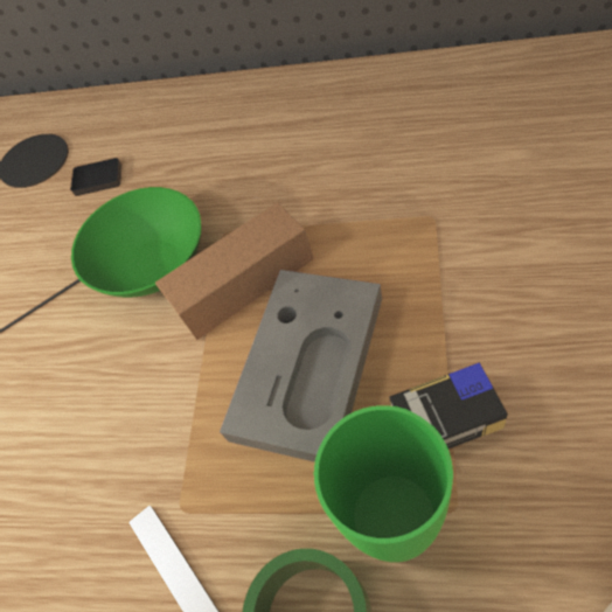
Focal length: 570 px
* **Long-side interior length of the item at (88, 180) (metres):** 0.062 meters
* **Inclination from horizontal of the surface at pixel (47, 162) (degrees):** 0 deg
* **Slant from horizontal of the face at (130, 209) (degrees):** 60 deg
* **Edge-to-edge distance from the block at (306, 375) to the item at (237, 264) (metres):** 0.006 meters
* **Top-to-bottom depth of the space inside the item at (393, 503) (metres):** 0.136 meters
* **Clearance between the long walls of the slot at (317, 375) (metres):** 0.049 meters
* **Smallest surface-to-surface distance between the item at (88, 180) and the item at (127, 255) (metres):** 0.084 meters
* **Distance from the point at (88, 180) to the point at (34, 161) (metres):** 0.103 meters
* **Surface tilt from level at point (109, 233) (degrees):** 53 deg
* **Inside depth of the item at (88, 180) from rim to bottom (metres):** 0.008 meters
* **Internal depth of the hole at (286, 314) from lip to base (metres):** 0.026 meters
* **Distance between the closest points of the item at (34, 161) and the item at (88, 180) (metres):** 0.031 meters
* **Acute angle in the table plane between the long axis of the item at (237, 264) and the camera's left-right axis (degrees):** 35 deg
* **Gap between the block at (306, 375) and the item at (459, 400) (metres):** 0.037 meters
